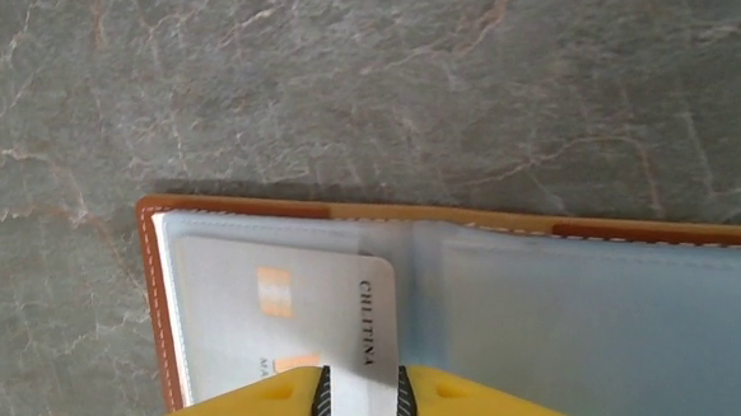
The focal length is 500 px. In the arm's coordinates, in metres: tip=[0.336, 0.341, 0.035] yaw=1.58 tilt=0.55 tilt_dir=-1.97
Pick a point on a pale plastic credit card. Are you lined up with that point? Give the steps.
Pale plastic credit card: pixel (288, 307)
Spot straight below the gripper: (379, 372)
Error right in the picture: about -0.021 m
Error up in the picture: about 0.009 m
Picture right, in the arm's axes = (cos(yaw), sin(yaw)) = (cos(1.58), sin(1.58)) = (-0.009, 1.000)
Picture up, in the arm's axes = (-sin(yaw), cos(yaw)) = (-1.000, -0.009)
Move = error right * picture right + error up * picture up = -0.021 * (-0.009, 1.000) + 0.009 * (-1.000, -0.009) = (-0.009, -0.021) m
Target = tip + move = (0.336, 0.341) + (-0.009, -0.021) = (0.327, 0.320) m
Length of the move = sqrt((-0.009)^2 + (-0.021)^2) = 0.023 m
Lined up (within 0.02 m)? 0.023 >= 0.02, so no
